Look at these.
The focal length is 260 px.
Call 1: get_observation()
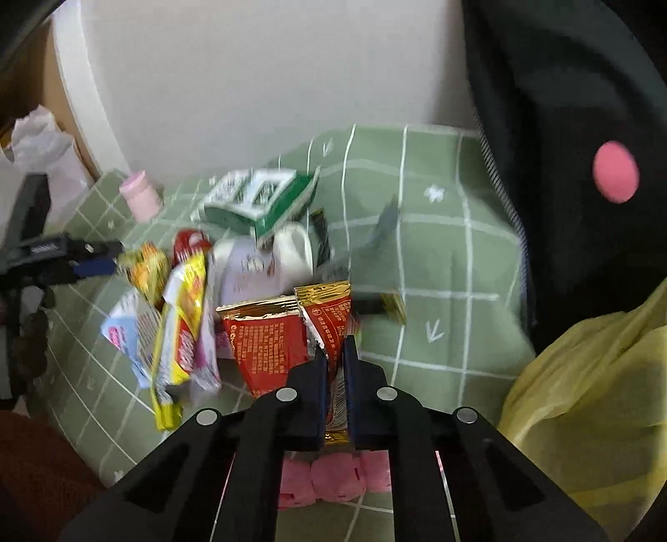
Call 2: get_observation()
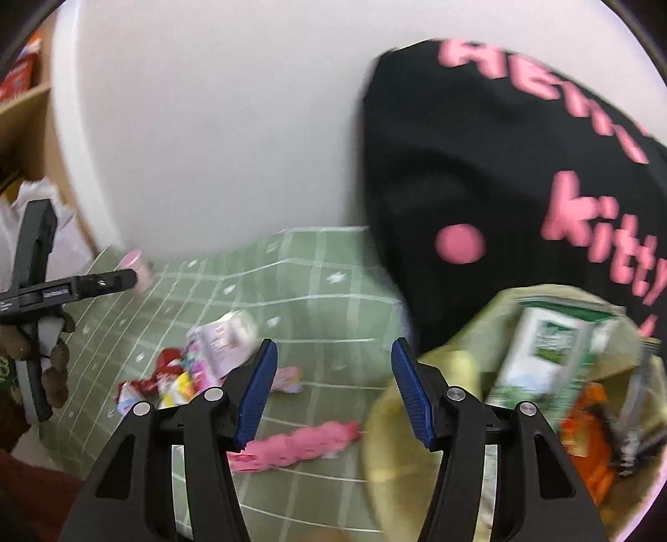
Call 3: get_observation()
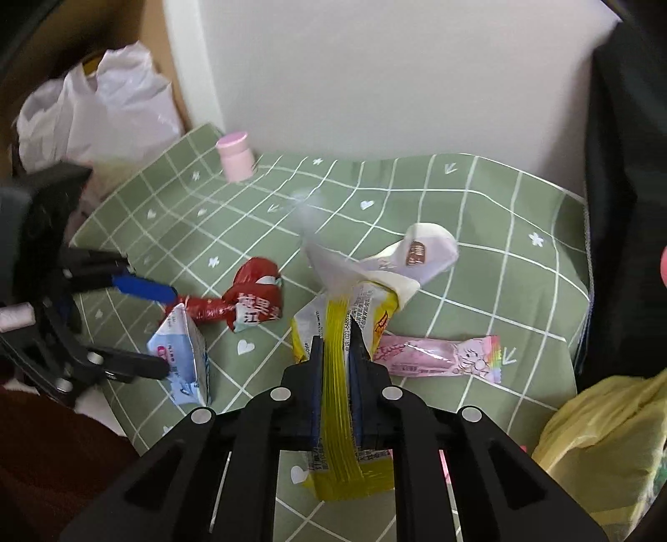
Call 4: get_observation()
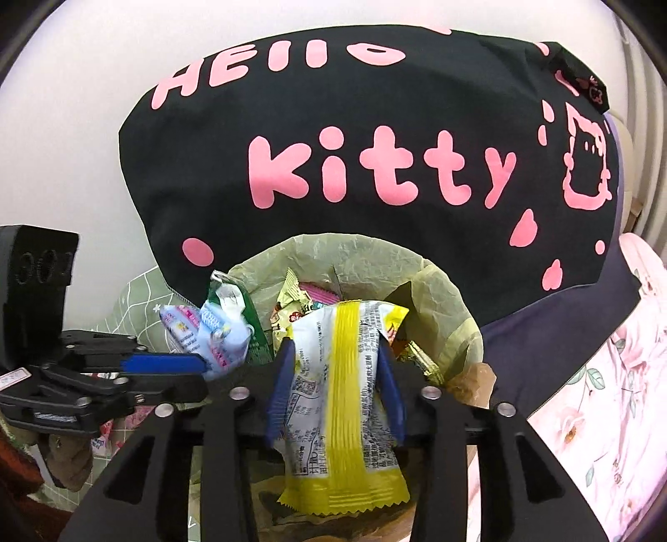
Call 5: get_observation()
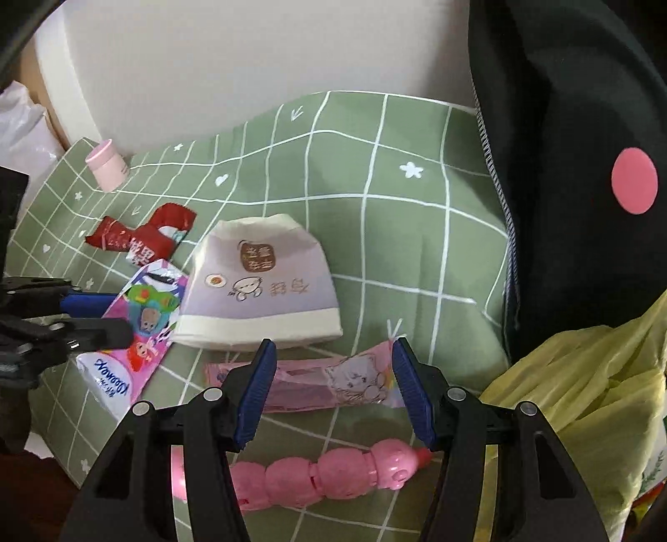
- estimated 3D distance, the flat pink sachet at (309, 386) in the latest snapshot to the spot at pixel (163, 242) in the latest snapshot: 6.4 in.
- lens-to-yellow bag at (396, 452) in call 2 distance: 6.3 in.
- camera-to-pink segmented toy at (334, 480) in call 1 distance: 3.9 in.
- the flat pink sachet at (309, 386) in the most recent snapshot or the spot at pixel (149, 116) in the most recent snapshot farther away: The spot at pixel (149, 116) in the most recent snapshot.
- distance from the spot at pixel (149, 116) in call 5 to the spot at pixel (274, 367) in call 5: 14.2 in.
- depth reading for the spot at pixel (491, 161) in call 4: 8.5 in.
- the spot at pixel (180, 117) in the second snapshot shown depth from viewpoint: 10.3 in.
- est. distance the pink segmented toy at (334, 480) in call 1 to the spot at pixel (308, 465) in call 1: 0.6 in.
